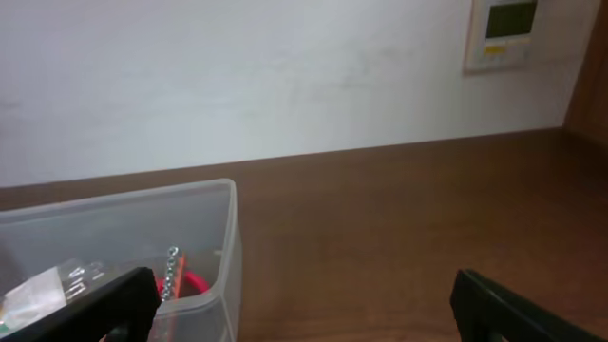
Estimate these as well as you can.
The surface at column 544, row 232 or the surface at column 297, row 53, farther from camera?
The surface at column 297, row 53, it's more distant.
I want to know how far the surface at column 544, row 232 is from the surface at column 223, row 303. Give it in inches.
They're about 15.5 inches apart.
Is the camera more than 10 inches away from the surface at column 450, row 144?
yes
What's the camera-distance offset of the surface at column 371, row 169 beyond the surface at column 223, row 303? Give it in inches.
The surface at column 371, row 169 is farther by 12.5 inches.
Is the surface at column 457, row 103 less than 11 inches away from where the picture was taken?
no
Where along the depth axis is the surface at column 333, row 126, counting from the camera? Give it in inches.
Depth: 24.6 inches.
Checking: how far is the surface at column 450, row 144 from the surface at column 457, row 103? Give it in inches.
~3.3 inches
